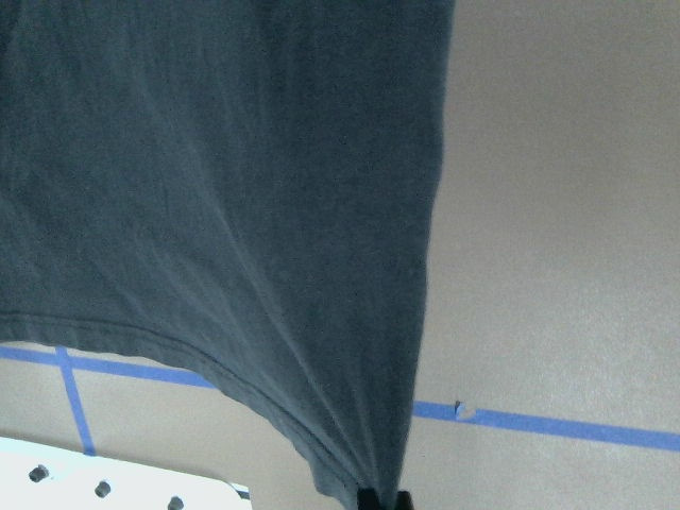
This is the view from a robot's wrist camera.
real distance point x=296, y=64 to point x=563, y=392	7.8 in.
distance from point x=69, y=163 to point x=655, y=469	13.5 in.
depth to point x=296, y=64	8.2 in.
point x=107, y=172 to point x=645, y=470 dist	12.4 in.
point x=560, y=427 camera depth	9.7 in.
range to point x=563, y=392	9.4 in.
